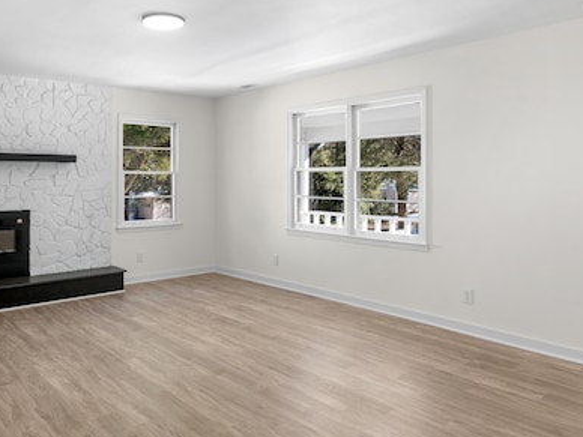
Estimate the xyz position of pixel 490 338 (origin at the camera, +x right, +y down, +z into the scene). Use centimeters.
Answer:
(169, 102, 465)

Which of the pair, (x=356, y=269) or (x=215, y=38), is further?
(x=356, y=269)

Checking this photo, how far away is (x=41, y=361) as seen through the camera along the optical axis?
3630 mm

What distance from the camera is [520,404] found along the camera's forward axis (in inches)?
132

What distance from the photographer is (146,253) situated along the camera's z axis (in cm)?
666

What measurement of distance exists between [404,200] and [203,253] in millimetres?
3302

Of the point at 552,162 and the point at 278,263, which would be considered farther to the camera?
the point at 278,263

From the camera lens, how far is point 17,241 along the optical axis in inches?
214

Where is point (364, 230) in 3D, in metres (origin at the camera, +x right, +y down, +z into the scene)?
(0.78, 0.12, 5.68)

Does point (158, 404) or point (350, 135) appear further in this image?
point (350, 135)

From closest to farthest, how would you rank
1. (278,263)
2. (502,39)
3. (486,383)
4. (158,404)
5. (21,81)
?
(158,404)
(486,383)
(502,39)
(21,81)
(278,263)

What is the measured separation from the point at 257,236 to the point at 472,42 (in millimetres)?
3569

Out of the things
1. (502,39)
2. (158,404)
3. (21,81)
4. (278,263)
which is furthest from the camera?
(278,263)

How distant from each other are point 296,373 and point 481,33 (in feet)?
10.4

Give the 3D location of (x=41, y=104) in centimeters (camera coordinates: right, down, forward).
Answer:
(-307, -140, 555)

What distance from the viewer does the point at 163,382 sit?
3.37 meters

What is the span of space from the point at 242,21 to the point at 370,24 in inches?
40.4

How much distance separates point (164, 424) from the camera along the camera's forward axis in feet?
9.20

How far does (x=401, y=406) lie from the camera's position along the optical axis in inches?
127

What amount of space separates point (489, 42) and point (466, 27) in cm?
48

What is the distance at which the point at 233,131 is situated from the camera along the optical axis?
23.1 ft

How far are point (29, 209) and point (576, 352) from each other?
558cm

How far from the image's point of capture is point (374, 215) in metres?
5.59
